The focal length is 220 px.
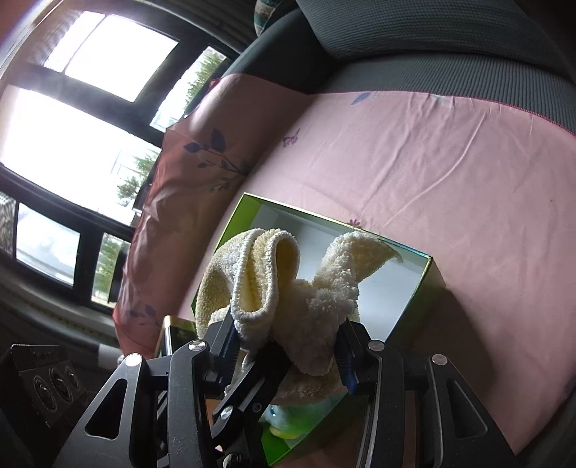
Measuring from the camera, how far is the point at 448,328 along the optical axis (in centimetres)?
13.4

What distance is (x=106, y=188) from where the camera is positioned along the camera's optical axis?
962 millimetres

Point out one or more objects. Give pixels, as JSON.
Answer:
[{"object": "big dark-framed window", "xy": [83, 119]}]

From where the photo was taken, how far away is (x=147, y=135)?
2.985 ft

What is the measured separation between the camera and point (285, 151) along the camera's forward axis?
431 mm

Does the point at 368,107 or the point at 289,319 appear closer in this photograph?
the point at 289,319

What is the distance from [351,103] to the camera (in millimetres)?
342

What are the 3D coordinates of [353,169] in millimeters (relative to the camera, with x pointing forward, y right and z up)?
(279, 91, 104)

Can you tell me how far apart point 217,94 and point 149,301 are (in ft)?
2.138

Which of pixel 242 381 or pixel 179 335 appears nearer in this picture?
pixel 242 381

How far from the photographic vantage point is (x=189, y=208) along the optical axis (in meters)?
0.549

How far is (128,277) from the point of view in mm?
602

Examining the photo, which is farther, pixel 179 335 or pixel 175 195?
pixel 175 195

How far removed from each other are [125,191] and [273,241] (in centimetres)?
139.0

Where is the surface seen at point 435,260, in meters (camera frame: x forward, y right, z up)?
(0.163, 0.132, -0.012)

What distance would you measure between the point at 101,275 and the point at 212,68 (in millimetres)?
1517

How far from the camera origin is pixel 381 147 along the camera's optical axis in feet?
0.838

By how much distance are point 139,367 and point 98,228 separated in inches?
54.51
